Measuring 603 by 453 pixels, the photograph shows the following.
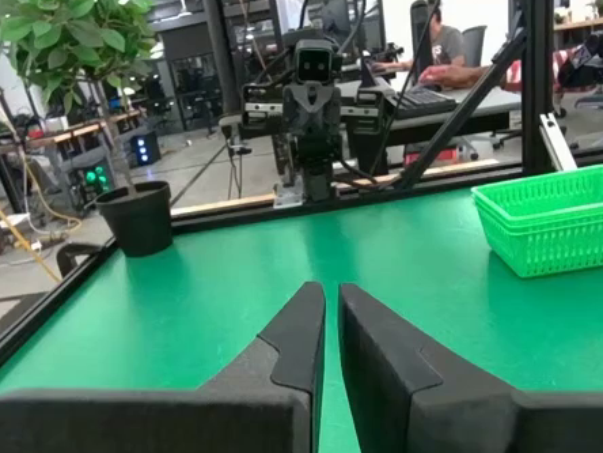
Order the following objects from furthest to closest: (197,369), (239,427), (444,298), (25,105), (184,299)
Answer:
(25,105)
(184,299)
(444,298)
(197,369)
(239,427)

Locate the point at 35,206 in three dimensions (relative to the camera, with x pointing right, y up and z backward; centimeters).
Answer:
(-269.0, 20.5, -433.2)

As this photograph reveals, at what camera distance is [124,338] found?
487 millimetres

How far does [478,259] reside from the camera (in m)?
0.523

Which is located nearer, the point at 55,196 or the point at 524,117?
the point at 524,117

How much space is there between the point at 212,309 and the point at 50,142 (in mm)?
3975

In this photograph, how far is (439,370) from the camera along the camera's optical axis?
0.064m

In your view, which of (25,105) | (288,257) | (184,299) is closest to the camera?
(184,299)

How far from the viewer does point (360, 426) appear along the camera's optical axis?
83 mm

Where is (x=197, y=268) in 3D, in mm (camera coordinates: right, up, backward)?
(-153, -62, -639)

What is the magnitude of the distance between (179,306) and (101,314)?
0.349 ft

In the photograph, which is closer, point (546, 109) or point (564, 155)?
point (564, 155)

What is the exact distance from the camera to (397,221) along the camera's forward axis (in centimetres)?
68.4

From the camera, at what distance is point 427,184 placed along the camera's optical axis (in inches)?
31.32

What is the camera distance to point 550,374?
13.16 inches

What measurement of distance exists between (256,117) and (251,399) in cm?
59.9

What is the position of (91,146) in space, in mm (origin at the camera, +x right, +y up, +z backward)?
(-2388, 909, -4906)

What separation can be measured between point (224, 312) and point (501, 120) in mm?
889

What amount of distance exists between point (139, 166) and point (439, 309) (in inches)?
187.14

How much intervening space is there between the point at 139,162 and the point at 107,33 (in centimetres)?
443.0

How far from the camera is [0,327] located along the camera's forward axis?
2444 millimetres

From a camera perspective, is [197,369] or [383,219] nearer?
[197,369]

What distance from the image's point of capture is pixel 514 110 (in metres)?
1.058
